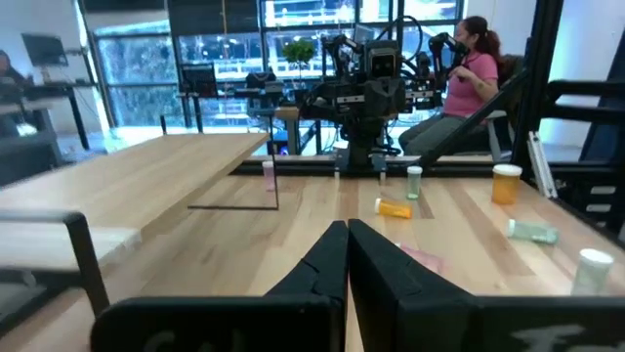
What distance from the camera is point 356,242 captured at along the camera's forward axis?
86 millimetres

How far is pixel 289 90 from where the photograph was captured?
3.627m

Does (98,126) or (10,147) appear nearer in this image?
(10,147)

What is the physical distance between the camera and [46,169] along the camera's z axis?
2.882 meters

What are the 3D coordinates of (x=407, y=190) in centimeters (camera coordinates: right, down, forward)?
(19.4, 2.4, 66.8)

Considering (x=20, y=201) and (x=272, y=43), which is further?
(x=272, y=43)

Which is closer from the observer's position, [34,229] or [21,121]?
[34,229]

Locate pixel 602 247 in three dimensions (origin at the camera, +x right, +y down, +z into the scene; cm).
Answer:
(40.4, 9.7, 44.1)

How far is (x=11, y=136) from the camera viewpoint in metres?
2.927

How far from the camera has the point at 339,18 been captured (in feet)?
12.283

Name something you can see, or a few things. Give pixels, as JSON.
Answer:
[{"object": "person", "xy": [471, 67]}]

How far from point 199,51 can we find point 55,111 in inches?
70.70

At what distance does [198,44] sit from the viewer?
400.5cm

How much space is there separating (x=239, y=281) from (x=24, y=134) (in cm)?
377.4

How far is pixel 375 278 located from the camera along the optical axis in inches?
2.77

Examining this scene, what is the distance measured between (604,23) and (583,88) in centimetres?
309.4

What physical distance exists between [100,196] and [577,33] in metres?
4.191

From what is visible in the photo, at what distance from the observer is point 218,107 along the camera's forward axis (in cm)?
422.7
